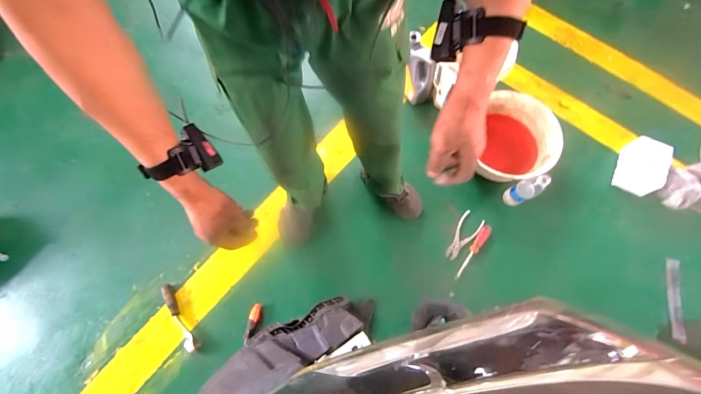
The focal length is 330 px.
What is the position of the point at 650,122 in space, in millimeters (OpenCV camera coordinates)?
(1155, -286, 1307)

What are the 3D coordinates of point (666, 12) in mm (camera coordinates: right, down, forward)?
(1361, -797, 1473)

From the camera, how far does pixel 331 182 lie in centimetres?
121.7

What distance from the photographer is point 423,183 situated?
4.112 feet

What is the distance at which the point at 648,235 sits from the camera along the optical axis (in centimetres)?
114.1

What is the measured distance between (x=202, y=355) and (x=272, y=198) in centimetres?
53.6

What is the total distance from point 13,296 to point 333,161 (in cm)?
112.6

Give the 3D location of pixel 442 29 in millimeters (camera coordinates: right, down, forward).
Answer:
(113, -208, 419)

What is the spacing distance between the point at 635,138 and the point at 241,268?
57.01 inches

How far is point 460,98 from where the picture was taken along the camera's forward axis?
1.322 ft

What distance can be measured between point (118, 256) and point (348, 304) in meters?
0.78

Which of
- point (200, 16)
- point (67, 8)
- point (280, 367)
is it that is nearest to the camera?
point (67, 8)

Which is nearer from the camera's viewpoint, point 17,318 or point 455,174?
point 455,174

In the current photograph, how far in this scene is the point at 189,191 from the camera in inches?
17.35

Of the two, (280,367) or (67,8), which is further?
(280,367)

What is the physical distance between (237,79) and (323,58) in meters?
0.17

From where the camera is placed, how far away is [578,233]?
3.905 ft

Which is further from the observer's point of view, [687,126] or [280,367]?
[687,126]

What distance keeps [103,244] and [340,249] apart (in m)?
0.79

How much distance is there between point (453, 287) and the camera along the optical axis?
111.8 centimetres

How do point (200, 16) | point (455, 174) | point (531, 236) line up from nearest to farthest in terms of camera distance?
point (455, 174) < point (200, 16) < point (531, 236)

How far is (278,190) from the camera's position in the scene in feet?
3.87

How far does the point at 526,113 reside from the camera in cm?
122.3
